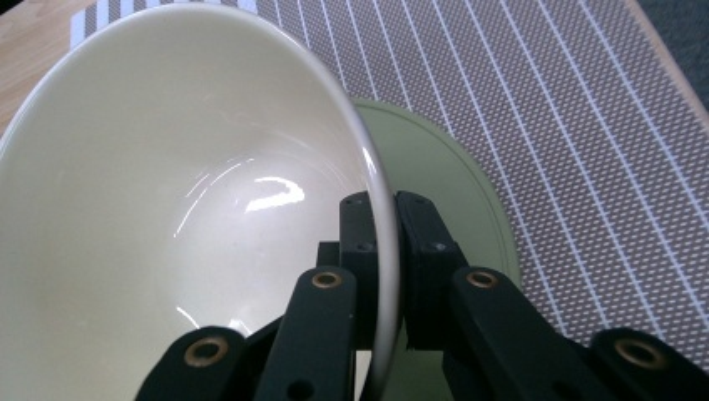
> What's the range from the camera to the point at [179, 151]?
6.5 in
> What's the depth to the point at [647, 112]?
5.2 in
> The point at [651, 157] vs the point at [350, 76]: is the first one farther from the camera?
No
